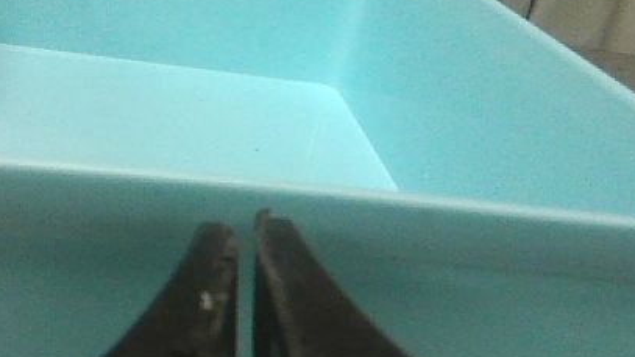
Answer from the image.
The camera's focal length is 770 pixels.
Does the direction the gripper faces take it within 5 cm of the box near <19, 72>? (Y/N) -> N.
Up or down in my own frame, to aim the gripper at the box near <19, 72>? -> Down.
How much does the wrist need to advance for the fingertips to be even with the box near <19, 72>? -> 279 mm.
